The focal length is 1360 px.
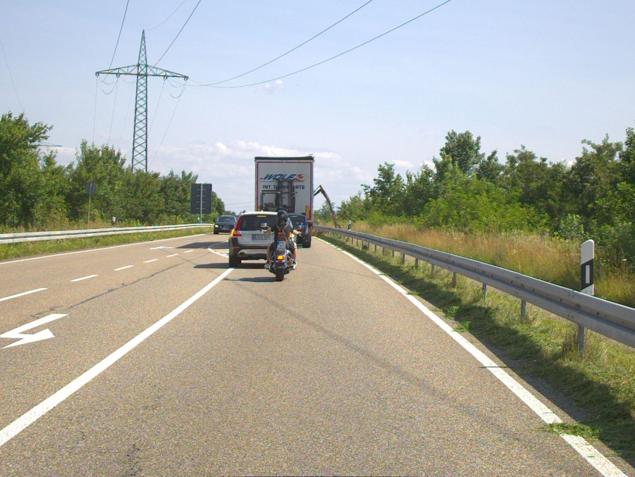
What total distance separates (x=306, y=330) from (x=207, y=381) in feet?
17.4

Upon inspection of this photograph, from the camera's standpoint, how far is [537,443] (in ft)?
29.7

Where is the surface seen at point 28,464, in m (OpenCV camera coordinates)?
(-1.74, 1.35, 8.17)

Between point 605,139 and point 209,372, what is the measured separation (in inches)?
2375

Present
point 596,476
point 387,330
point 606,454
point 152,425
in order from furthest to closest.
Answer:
point 387,330, point 152,425, point 606,454, point 596,476

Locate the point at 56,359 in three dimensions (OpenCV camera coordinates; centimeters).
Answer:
(-267, 123, 1393)

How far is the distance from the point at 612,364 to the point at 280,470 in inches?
236

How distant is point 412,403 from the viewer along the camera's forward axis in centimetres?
1088

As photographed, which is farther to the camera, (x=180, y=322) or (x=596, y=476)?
(x=180, y=322)

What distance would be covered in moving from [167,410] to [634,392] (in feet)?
12.0

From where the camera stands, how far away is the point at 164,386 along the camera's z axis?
11861 mm

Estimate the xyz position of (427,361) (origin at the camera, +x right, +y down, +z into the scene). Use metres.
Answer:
(1.13, 1.26, 13.99)

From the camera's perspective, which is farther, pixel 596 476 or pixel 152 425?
pixel 152 425

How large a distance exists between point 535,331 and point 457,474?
8.45 meters

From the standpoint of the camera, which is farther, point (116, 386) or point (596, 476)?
point (116, 386)

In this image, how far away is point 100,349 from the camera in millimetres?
14785

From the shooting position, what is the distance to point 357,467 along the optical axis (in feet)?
26.8

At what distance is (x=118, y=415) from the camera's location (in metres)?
10.1

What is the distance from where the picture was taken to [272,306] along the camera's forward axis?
21.8m

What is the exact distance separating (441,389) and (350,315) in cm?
814

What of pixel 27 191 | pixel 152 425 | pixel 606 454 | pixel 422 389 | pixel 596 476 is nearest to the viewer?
pixel 596 476

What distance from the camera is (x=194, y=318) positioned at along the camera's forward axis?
62.9 ft

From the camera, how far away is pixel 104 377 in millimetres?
12435
